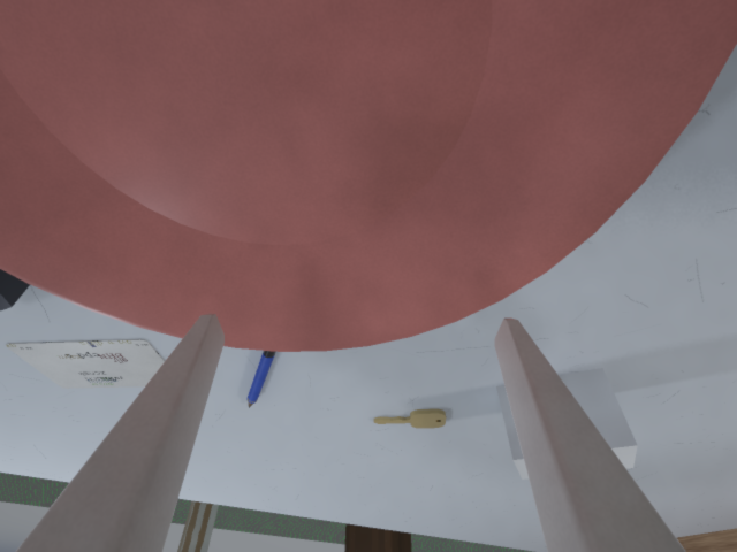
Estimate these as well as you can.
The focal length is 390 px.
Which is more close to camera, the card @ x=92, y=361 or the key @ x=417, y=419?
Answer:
card
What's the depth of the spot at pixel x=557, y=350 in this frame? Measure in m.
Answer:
0.223
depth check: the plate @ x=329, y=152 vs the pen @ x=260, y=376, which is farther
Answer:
pen
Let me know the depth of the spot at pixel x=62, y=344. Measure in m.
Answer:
0.224
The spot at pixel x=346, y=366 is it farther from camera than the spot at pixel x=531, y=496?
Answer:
no
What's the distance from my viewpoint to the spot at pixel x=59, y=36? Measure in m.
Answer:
0.106
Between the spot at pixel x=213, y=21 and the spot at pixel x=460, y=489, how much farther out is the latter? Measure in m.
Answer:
0.324
